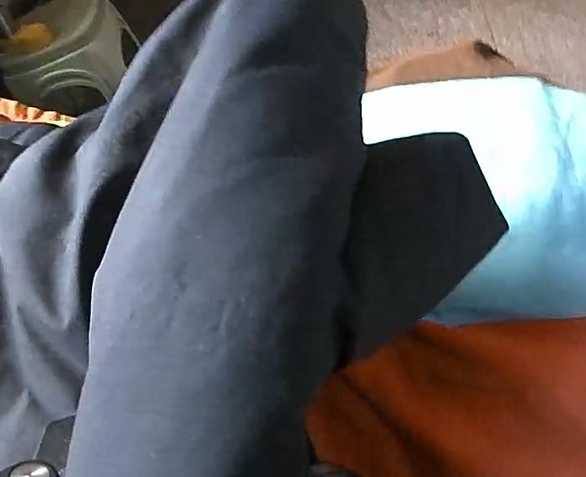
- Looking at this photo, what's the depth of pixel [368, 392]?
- It's about 11.2 in away.
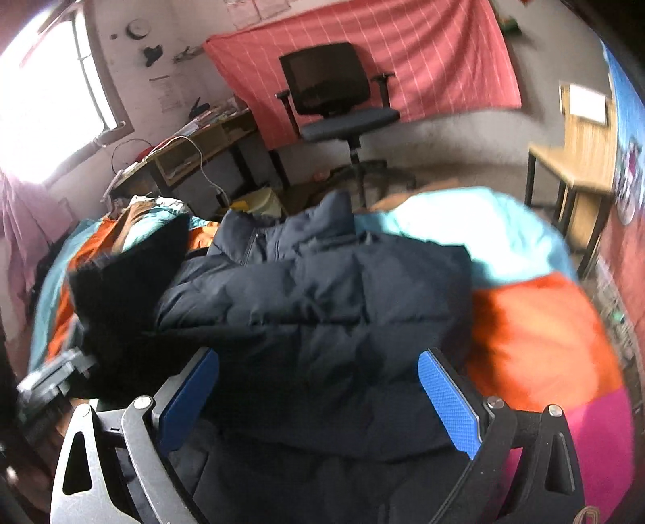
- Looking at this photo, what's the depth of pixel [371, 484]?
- It's about 4.7 in away.
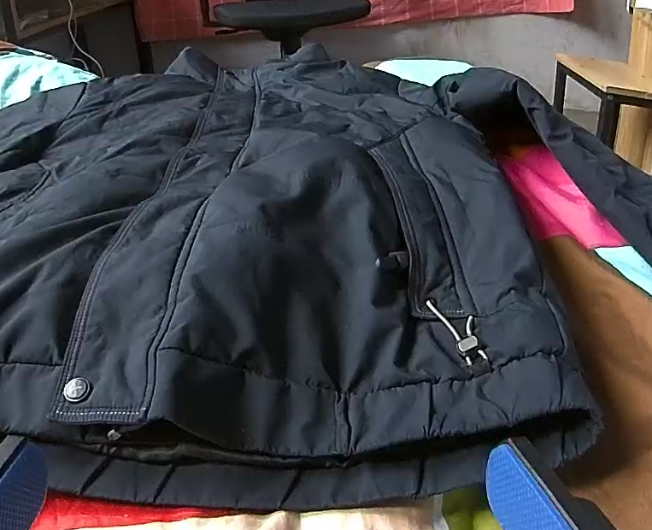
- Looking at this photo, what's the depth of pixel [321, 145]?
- It's about 15.8 in away.
